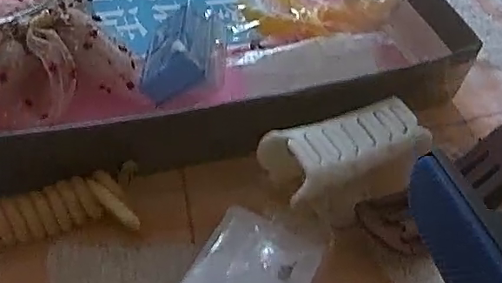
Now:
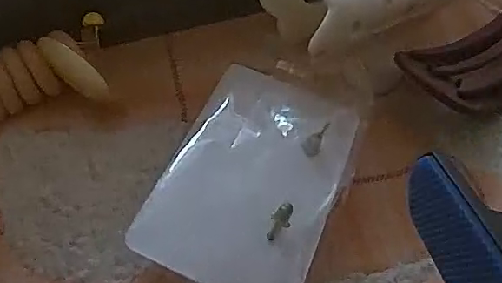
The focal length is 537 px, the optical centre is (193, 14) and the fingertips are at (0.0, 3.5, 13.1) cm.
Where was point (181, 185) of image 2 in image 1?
out of view
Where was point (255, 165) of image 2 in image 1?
out of view
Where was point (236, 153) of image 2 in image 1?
[229, 278]
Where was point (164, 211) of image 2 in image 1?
out of view
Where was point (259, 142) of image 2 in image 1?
[246, 271]
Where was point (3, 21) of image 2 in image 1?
[60, 161]
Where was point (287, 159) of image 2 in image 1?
out of view
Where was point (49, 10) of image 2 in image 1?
[96, 156]
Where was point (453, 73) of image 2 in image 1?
[402, 219]
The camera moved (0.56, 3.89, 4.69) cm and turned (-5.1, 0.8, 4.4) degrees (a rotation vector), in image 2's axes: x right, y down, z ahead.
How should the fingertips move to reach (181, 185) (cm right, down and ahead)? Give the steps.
In image 1: out of view, so can't triangulate
Depth ≈ 11.9 cm
Right of the camera = (x - centre x) × depth / focal length = (181 - 193) × 11.9 / 537 = -0.3 cm
Down from the camera = (y - centre y) × depth / focal length = (185 - 14) × 11.9 / 537 = 3.8 cm
Offset = (right, down, depth) - fingertips = (-0.3, 3.8, 11.9) - (0.0, 3.5, 13.1) = (-0.3, 0.3, -1.2) cm
Between the fingers? yes
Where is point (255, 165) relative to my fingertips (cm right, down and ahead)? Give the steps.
In image 1: out of view, so can't triangulate
Depth ≈ 12.5 cm
Right of the camera = (x - centre x) × depth / focal length = (255 - 193) × 12.5 / 537 = 1.4 cm
Down from the camera = (y - centre y) × depth / focal length = (165 - 14) × 12.5 / 537 = 3.5 cm
Offset = (right, down, depth) - fingertips = (1.4, 3.5, 12.5) - (0.0, 3.5, 13.1) = (1.4, 0.0, -0.6) cm
Between the fingers? yes
